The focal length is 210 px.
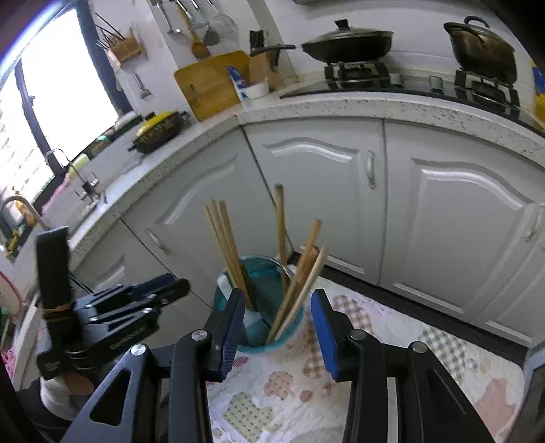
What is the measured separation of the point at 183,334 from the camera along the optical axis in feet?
2.29

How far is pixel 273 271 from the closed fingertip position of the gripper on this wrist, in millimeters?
157

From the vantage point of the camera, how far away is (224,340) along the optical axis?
0.07 meters

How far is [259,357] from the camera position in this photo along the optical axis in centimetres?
31.8

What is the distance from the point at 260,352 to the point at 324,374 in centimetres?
12.8

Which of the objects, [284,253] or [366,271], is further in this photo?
[366,271]

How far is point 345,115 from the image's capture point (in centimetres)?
36.3

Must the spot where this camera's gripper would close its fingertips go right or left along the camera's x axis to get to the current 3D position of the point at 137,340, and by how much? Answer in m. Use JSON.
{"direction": "left", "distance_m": 0.102}

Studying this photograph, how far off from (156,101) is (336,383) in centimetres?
126.1

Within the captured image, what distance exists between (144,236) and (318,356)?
1.705 ft

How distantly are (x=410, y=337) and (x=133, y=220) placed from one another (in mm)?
658

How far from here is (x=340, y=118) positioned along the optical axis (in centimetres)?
39.2

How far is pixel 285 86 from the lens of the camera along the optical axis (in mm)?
798

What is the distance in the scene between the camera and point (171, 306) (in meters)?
0.63

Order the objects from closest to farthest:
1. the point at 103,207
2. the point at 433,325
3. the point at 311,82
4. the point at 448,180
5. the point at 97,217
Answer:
the point at 448,180
the point at 97,217
the point at 103,207
the point at 433,325
the point at 311,82

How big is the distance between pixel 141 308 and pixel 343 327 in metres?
0.15

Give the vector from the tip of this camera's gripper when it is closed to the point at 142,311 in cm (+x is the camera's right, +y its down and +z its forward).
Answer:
(-10.6, 1.8, 0.6)

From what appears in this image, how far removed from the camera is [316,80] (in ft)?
2.50

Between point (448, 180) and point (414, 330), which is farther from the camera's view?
point (448, 180)

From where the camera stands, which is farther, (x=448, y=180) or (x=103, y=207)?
(x=103, y=207)

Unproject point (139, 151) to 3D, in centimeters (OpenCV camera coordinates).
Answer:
(-58.5, -39.0, 71.0)

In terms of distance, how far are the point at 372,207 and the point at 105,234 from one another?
71.7 cm

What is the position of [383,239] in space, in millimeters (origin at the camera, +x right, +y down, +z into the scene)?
(333, -9, 587)

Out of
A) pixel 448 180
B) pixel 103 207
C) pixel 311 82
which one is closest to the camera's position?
pixel 448 180

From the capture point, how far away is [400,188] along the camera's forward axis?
426mm

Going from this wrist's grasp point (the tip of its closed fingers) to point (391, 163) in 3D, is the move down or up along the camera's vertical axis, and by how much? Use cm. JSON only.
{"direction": "up", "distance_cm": 21.3}

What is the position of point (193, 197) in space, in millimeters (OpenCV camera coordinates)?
(-243, -135, 588)
